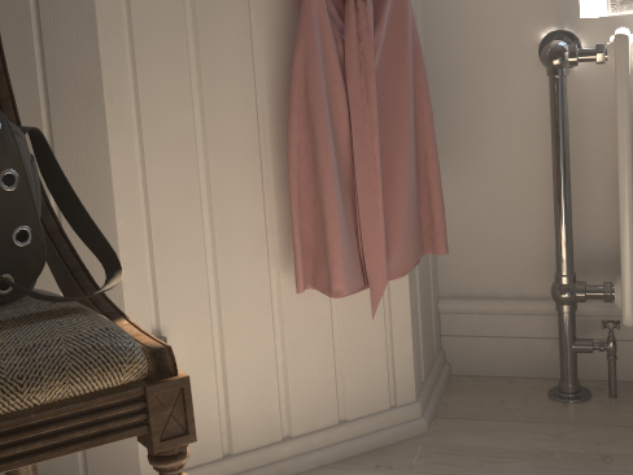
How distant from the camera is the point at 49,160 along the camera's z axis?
1330 millimetres

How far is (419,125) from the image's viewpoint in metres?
1.95

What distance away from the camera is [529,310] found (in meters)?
2.23

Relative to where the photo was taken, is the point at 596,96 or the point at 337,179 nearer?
the point at 337,179

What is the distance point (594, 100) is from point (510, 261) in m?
0.35

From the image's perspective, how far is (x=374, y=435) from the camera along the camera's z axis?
78.8 inches

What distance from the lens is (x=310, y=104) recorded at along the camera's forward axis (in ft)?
5.78

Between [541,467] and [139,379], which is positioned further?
[541,467]

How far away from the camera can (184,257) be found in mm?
1783

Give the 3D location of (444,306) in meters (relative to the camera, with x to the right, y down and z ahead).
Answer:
(0.25, 0.13, 2.28)

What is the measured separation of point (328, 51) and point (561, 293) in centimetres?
67

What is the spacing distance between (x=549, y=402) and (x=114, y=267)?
111 centimetres

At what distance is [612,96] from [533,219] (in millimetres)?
279

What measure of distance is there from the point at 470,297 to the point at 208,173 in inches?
28.3

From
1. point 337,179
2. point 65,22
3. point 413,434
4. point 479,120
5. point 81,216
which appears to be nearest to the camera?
point 81,216

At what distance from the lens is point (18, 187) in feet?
4.09

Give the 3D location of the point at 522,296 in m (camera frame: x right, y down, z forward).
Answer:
(0.40, 0.11, 2.25)

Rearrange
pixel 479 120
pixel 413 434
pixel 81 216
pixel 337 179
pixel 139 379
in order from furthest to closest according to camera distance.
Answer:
pixel 479 120 → pixel 413 434 → pixel 337 179 → pixel 81 216 → pixel 139 379

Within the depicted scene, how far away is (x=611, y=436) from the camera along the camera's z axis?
1993 mm

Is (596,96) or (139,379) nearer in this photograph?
(139,379)

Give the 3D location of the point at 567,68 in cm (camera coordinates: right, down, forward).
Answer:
(45, -30, 202)

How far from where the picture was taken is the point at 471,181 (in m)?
2.22
